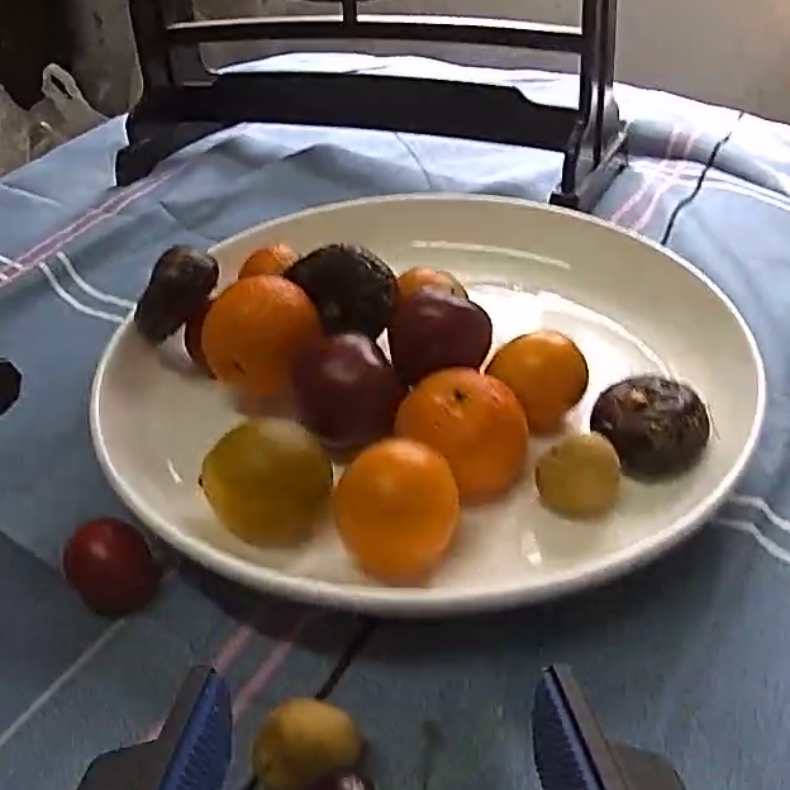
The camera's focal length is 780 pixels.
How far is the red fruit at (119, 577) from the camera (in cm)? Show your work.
True size ≈ 3.4 cm
Edges: (79, 525), (144, 608)
Apparent size = sqrt((144 - 79)^2 + (608 - 525)^2) = 105 px
Depth = focal length * true size / apparent size = 780 * 3.4 / 105 = 25.3 cm
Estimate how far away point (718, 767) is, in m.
0.190
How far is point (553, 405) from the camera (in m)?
0.273
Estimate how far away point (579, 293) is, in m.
0.345
